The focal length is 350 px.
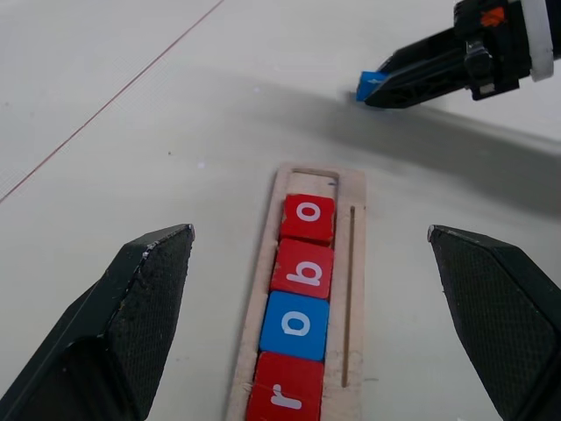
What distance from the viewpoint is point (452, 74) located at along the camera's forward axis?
216 millimetres

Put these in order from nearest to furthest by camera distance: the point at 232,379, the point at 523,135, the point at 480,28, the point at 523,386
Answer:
the point at 523,386 < the point at 232,379 < the point at 480,28 < the point at 523,135

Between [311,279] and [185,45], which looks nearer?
[311,279]

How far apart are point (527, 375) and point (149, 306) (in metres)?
0.074

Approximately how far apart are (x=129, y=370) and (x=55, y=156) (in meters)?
0.205

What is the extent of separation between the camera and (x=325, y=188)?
0.217 m

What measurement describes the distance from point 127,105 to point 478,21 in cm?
23.4

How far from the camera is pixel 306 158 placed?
229 millimetres

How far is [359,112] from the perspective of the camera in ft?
0.839

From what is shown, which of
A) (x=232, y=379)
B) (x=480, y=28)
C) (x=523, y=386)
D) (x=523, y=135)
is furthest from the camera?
(x=523, y=135)

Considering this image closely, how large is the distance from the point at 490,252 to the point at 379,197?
14.1 cm

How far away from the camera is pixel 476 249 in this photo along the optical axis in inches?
3.15

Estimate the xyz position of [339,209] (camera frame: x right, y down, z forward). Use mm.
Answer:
(35, -2, 208)

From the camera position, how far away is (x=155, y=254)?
0.075 metres

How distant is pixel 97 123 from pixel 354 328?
21.5 centimetres

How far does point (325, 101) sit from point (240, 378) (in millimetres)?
198

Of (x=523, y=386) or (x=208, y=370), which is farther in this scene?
(x=208, y=370)

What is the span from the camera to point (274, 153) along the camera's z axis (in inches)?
9.04

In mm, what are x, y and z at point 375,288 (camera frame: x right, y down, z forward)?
(50, 40, 182)

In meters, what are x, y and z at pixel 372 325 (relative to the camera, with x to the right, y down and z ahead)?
(0.046, 0.057, 0.171)

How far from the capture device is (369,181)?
0.222 m

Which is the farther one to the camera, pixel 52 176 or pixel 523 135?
pixel 523 135

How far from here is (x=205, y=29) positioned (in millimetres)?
311
